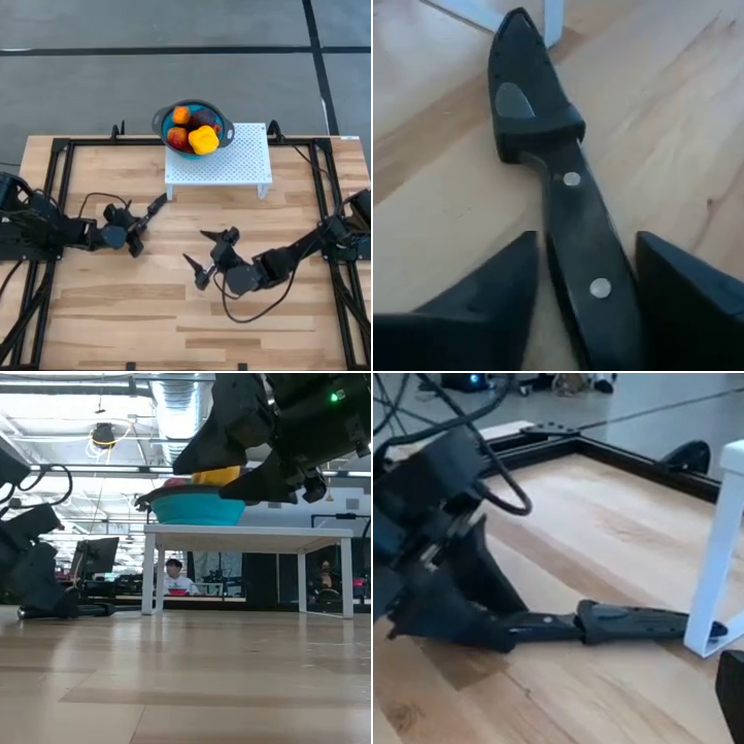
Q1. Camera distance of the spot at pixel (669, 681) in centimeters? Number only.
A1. 30.9

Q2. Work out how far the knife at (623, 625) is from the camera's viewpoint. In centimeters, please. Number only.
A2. 33.5

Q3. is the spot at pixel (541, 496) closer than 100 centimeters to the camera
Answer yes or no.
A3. yes

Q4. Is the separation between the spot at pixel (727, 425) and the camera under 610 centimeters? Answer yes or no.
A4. yes

